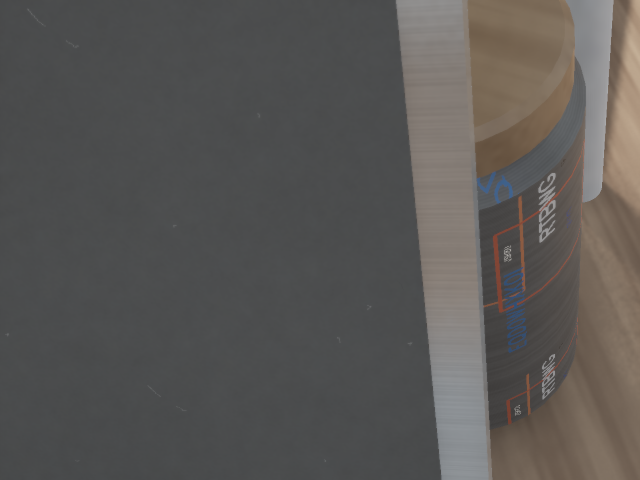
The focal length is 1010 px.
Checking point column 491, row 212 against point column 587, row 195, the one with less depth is point column 491, row 212.
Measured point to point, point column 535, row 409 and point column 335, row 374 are 13 cm apart.
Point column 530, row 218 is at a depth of 22 cm.
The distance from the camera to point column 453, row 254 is 16 cm.
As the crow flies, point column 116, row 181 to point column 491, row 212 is 8 cm.
